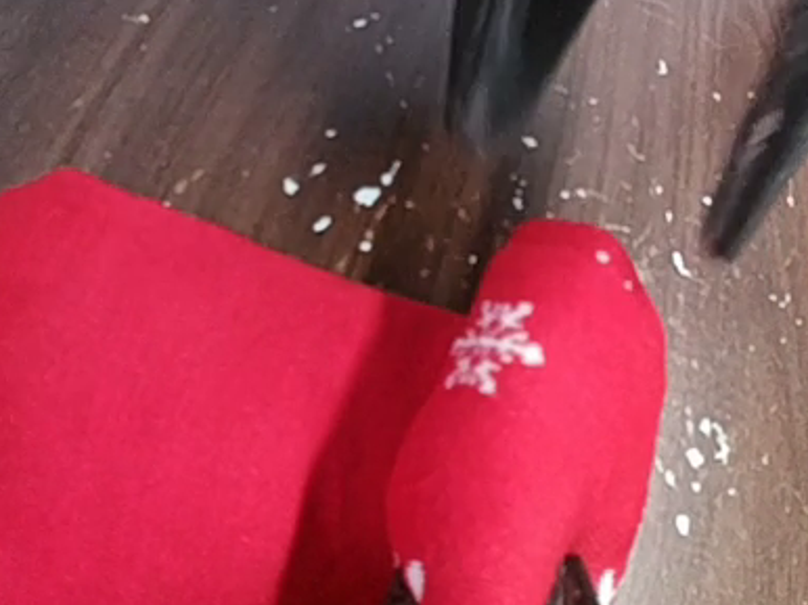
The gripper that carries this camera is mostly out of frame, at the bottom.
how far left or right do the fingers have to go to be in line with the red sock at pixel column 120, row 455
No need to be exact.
Looks like 0.05 metres left.

